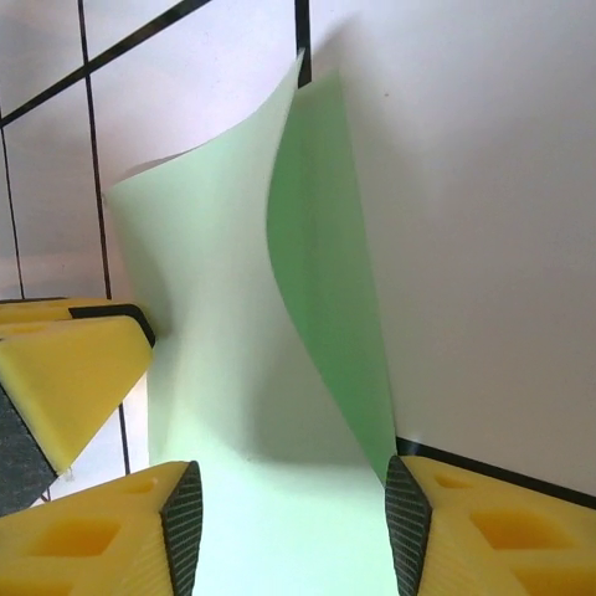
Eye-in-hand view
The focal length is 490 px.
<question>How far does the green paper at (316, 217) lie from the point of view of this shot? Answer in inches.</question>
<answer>4.0 in or so.</answer>
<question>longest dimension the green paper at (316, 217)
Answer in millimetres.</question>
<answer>I make the green paper at (316, 217) about 68 mm.</answer>
